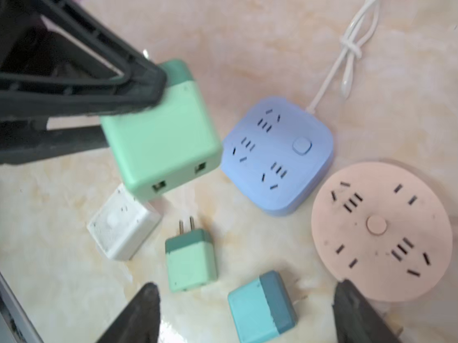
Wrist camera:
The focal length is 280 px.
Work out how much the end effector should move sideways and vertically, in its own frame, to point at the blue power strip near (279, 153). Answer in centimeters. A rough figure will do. Right 4 cm, down 4 cm.
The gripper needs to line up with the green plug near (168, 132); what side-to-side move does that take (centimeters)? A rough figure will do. Left 3 cm.
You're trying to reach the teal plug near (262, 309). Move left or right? Right.
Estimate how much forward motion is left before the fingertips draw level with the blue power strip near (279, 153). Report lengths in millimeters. Roughly 169 mm.
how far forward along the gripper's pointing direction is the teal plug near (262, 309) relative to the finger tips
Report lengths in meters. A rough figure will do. Roughly 0.08 m.
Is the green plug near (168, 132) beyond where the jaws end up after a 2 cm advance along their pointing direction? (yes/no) Yes.
